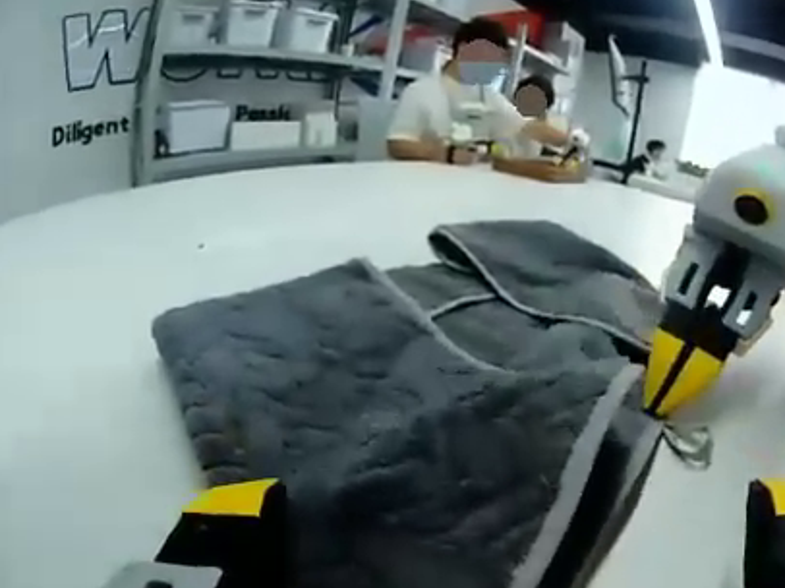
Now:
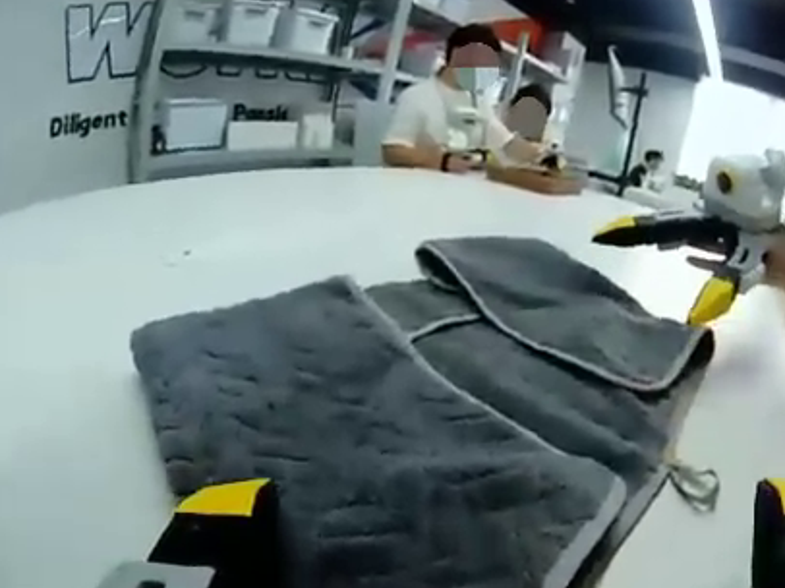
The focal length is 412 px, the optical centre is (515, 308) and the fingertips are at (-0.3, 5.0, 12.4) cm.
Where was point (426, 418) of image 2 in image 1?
[446, 388]
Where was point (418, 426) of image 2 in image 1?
[438, 395]
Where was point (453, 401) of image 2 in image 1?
[471, 372]
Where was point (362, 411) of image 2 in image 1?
[384, 383]
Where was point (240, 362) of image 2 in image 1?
[264, 342]
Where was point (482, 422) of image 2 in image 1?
[498, 389]
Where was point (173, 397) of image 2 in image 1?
[199, 375]
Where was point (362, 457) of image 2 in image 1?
[384, 426]
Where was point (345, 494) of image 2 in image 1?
[370, 459]
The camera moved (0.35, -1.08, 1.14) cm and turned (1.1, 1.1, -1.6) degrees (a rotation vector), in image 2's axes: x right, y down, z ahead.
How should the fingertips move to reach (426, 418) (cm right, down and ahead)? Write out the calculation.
In image 1: (446, 388)
Lens distortion: too large to triangulate
Depth by eye ≈ 20.1 cm
Right of the camera ≈ -4.5 cm
Down from the camera ≈ 5.6 cm
Offset = (right, down, depth) - fingertips = (-4.5, 5.6, 20.1) - (-0.3, 5.0, 12.4) = (-4.2, 0.6, 7.7) cm
Is that point where the fingertips would close? no
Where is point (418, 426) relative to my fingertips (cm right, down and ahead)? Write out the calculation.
In image 1: (438, 395)
Lens distortion: too large to triangulate
Depth by eye ≈ 19.4 cm
Right of the camera ≈ -4.8 cm
Down from the camera ≈ 5.9 cm
Offset = (right, down, depth) - fingertips = (-4.8, 5.9, 19.4) - (-0.3, 5.0, 12.4) = (-4.5, 0.9, 7.0) cm
Is that point where the fingertips would close? no
